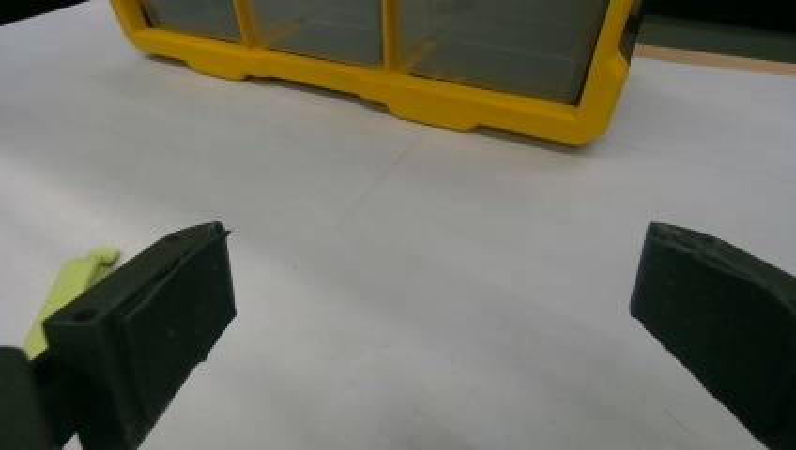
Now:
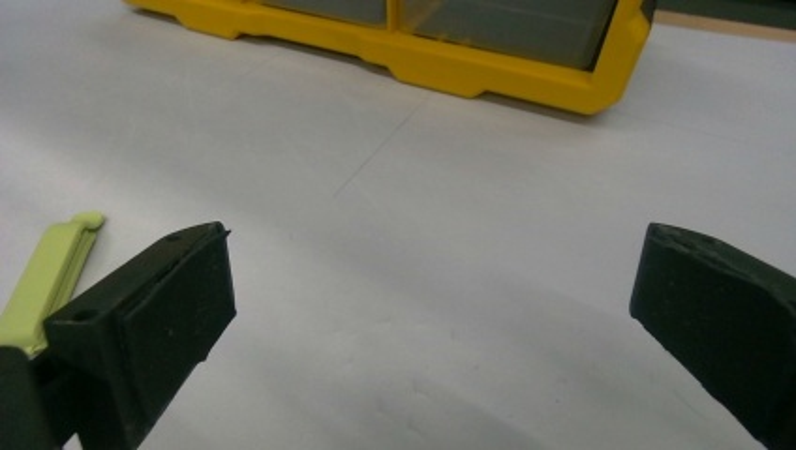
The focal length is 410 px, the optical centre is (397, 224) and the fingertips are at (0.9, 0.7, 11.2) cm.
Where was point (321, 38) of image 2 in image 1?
[323, 78]
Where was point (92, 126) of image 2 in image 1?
[106, 166]
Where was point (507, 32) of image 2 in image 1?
[497, 71]
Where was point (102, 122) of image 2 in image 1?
[115, 162]
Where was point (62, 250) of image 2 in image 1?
[79, 283]
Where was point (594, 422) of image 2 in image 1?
[589, 442]
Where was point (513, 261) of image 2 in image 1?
[508, 285]
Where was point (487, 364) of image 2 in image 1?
[484, 387]
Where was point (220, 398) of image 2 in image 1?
[228, 424]
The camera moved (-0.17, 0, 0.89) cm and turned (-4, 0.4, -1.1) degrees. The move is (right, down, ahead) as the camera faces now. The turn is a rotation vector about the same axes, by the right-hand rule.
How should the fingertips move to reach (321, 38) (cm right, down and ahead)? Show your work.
Same point in image 1: (323, 78)
Lens distortion: small
Corrected for the turn = (323, 78) rotated by (4, -0.4, 1.1) degrees = (321, 43)
Parallax in y = 43 - 38 = 5 px, too small to triangulate
Depth ~ 27.3 cm
Right of the camera = (x - centre x) * depth / focal length = (321 - 397) * 27.3 / 410 = -5.1 cm
Down from the camera = (y - centre y) * depth / focal length = (38 - 224) * 27.3 / 410 = -12.4 cm
Offset = (right, down, depth) - fingertips = (-5.1, -12.4, 27.3) - (0.9, 0.7, 11.2) = (-6.0, -13.1, 16.1) cm
Is that point where the fingertips would close? no
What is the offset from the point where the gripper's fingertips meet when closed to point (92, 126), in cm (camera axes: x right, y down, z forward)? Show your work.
Same point in image 1: (106, 166)
Lens distortion: small
Corrected for the turn = (106, 166) rotated by (4, -0.4, 1.1) degrees = (99, 130)
Parallax in x = 99 - 92 = 7 px, too small to triangulate
Depth ~ 23.0 cm
Right of the camera ~ -17.3 cm
Down from the camera ~ -5.6 cm
Offset = (right, down, depth) - fingertips = (-17.3, -5.6, 23.0) - (0.9, 0.7, 11.2) = (-18.2, -6.3, 11.8) cm
Is that point where the fingertips would close? no
